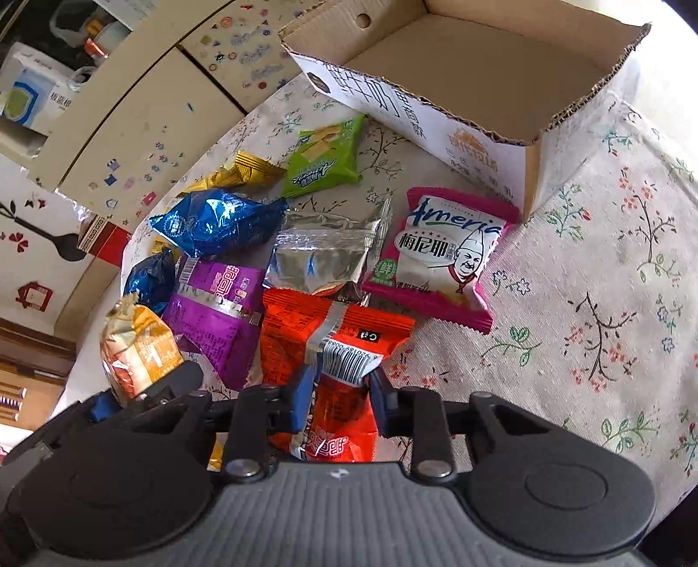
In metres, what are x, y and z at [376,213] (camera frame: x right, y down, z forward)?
(0.025, -0.054, 0.211)

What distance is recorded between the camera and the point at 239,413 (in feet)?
0.247

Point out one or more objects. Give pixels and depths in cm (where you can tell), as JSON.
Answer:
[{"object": "open cardboard box", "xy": [436, 127], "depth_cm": 16.5}, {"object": "floral tablecloth", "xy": [611, 305], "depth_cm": 13.2}, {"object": "red snack packet", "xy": [323, 332]}]

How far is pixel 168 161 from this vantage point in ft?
1.248

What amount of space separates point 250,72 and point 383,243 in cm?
33.9

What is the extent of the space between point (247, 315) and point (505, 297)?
6.60 inches

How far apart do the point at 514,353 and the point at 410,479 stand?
12.8 centimetres

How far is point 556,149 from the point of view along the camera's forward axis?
0.113 metres

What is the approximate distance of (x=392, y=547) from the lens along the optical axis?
36mm

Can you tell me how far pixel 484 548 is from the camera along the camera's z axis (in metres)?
0.033

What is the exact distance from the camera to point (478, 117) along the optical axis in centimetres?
20.5

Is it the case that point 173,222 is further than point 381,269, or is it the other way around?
point 173,222

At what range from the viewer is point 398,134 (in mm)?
237

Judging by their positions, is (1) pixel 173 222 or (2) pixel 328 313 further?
(1) pixel 173 222

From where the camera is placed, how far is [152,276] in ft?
0.776

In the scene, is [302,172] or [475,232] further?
[302,172]

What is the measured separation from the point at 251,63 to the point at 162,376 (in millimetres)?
389

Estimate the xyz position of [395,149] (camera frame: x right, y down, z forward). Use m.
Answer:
(0.044, -0.114, 0.233)
